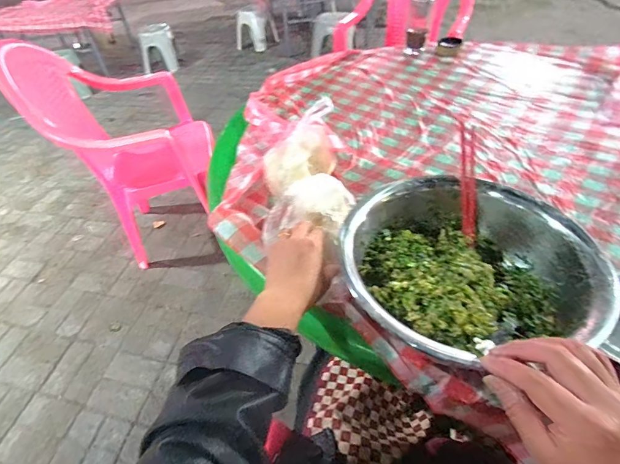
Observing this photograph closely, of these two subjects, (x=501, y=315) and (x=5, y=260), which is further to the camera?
(x=5, y=260)

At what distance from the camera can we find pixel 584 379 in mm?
294

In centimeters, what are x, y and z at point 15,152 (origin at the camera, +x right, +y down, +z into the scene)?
(-186.9, -50.7, 214.3)

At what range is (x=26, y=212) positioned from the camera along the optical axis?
5.732 feet

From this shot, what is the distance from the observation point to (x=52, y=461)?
98.8cm

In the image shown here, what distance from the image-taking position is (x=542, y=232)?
19.91 inches

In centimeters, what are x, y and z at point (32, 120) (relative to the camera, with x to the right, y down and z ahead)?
(-79.7, -32.1, 97.4)

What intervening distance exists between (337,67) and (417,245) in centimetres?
81.1

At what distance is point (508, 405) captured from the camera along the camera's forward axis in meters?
0.321

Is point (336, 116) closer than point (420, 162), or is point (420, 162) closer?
point (420, 162)

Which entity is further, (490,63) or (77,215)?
(77,215)

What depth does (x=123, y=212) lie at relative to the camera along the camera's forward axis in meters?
1.310

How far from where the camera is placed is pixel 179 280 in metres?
1.444

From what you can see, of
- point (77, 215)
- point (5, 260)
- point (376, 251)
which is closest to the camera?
point (376, 251)

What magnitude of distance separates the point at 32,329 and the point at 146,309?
17.11 inches

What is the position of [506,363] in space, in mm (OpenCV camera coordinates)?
(172, 116, 326)

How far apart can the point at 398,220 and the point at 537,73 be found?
31.85 inches

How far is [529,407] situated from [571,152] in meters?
0.665

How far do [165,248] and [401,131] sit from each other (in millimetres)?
1189

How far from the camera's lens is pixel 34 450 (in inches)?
39.60

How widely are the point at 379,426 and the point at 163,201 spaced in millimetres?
1549

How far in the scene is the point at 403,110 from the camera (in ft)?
3.089

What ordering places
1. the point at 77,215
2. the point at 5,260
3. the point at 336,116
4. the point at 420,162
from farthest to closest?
1. the point at 77,215
2. the point at 5,260
3. the point at 336,116
4. the point at 420,162
